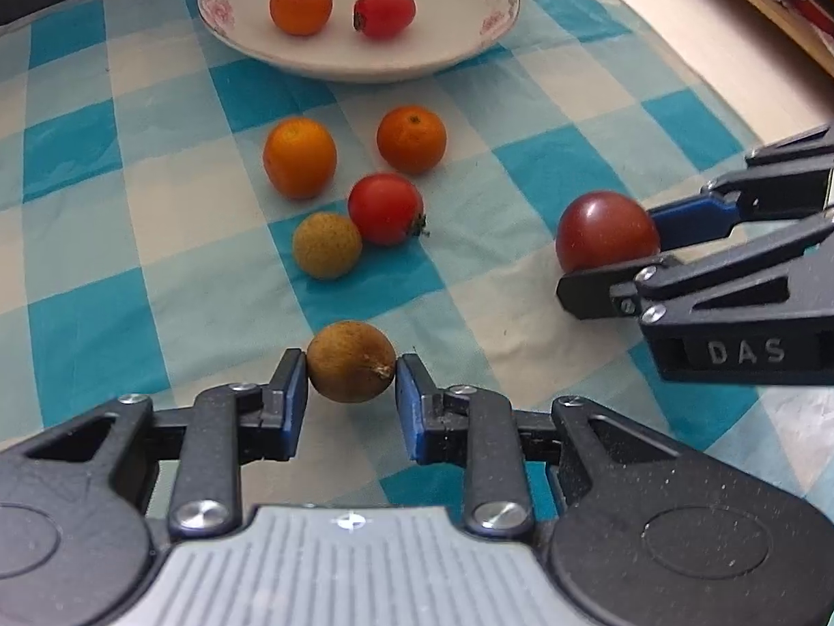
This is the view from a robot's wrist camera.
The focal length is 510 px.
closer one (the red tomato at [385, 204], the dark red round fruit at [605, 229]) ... the dark red round fruit
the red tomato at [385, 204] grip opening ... 1.1 inches
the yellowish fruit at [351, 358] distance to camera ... 5.7 inches
